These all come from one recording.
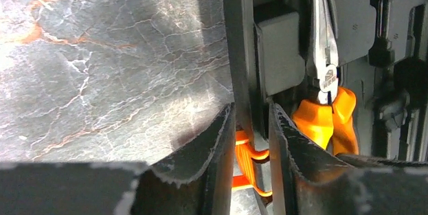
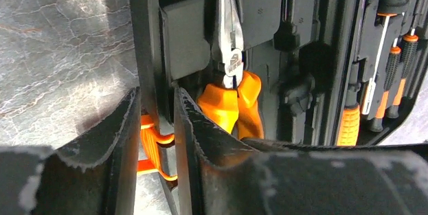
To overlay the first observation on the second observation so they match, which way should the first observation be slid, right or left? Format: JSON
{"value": "left"}
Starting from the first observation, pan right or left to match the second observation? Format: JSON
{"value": "right"}
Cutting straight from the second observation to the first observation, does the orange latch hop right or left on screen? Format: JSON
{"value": "right"}
